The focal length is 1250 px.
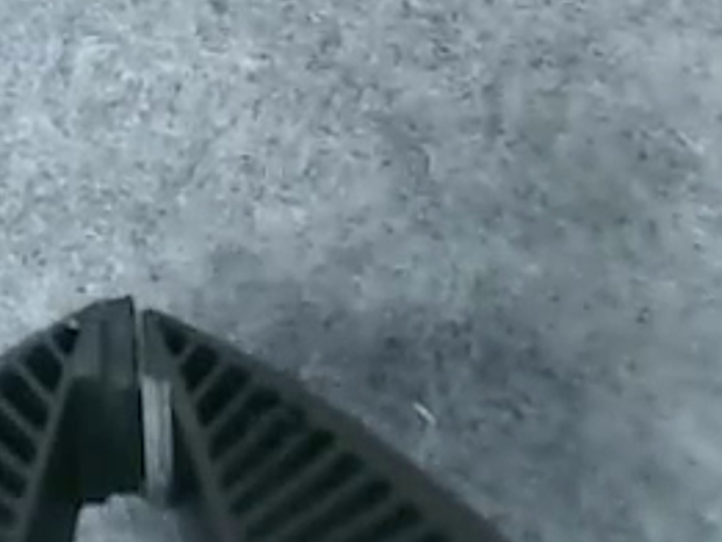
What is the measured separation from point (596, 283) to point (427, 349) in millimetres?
27

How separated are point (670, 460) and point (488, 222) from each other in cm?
4.1

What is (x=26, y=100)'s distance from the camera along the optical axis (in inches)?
7.39

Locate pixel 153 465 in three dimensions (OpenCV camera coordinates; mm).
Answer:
(-20, 18, 119)

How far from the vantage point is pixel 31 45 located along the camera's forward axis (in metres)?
0.191

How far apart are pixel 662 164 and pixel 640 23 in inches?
1.00

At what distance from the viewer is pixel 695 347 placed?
0.615 ft

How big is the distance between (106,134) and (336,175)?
0.036 metres

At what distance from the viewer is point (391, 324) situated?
183 mm

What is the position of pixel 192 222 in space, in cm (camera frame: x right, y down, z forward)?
(-2.5, -0.7, 18.4)

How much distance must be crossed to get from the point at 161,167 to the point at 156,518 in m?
0.052

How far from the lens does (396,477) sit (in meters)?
0.104

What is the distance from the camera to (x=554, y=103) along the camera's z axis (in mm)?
199

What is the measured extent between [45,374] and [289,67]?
0.288 ft

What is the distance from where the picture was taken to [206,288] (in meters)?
0.181

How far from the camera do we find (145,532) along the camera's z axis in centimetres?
16.8

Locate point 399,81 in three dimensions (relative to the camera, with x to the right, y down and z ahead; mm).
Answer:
(6, -30, 197)

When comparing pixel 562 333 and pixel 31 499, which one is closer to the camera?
pixel 31 499

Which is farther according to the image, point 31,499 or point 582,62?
point 582,62

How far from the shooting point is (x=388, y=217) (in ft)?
0.619
